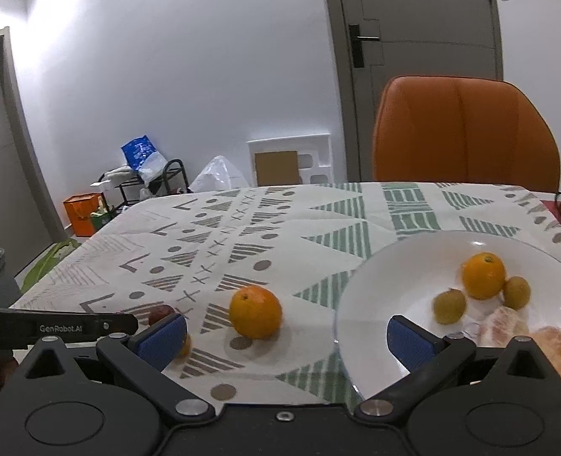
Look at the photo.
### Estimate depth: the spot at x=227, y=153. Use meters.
Roughly 1.80 m from the viewpoint.

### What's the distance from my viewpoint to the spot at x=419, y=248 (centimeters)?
25 cm from the camera.

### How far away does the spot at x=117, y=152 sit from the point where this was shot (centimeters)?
The spot at x=117, y=152 sits about 196 cm away.

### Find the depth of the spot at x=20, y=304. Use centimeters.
The depth is 31 cm.

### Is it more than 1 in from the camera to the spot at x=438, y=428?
yes

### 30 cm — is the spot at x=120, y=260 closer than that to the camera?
no

